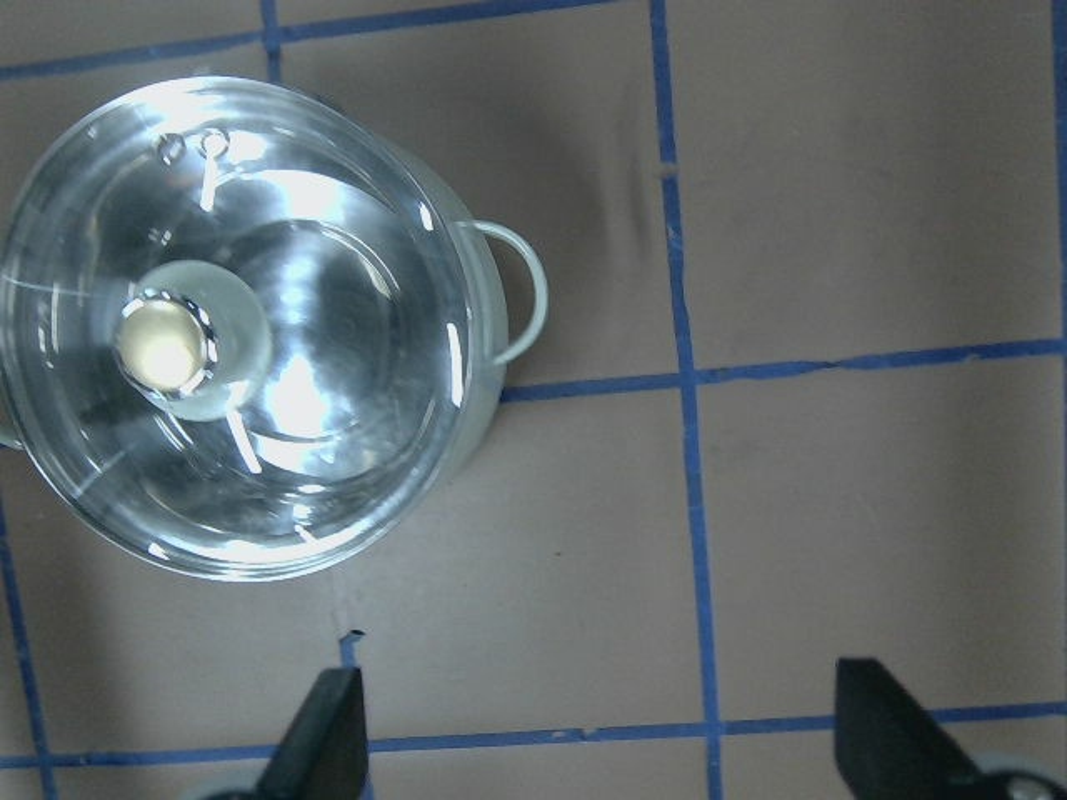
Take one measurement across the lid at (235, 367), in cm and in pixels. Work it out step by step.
Physical size ~ 24.0 cm
Edge pixels: (235, 79), (235, 577)
Size in pixels = 577 - 79 = 498 px
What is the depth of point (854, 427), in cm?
48.8
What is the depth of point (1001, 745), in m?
0.507
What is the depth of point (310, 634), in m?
0.530
